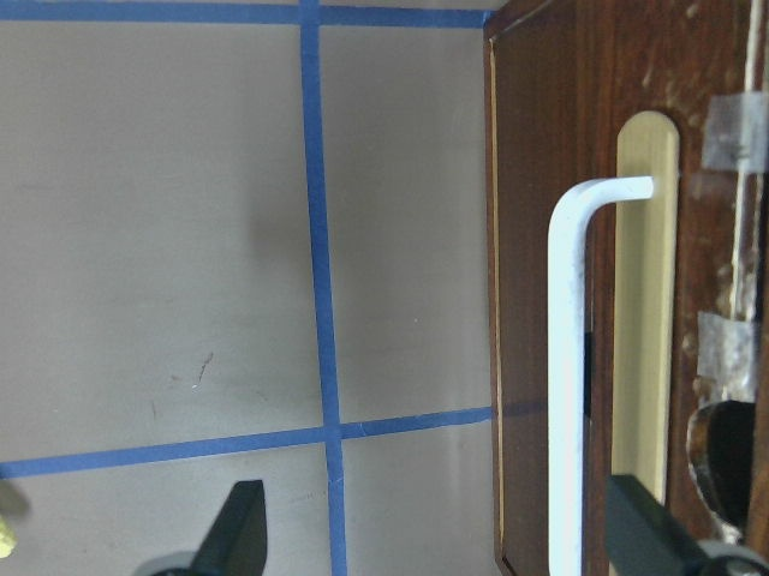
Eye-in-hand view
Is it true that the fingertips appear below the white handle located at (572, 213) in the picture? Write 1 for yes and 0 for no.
1
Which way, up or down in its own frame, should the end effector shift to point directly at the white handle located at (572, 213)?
up
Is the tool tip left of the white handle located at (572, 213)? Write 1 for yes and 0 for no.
1
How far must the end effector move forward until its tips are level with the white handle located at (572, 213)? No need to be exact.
approximately 3 cm
